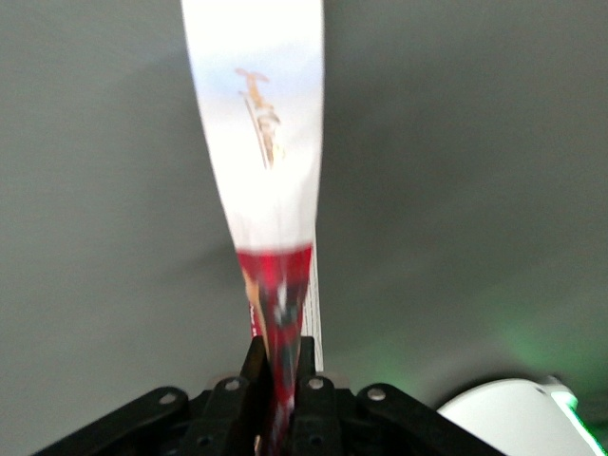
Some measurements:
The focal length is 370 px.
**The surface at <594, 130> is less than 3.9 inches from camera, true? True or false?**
False.

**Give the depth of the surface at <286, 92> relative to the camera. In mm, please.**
161 millimetres.

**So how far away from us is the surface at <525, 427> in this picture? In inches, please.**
13.0 inches.

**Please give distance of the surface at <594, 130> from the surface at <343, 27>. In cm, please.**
18.1 centimetres.

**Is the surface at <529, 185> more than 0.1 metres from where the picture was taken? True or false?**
True.

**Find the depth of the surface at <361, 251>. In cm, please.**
25.5 centimetres.

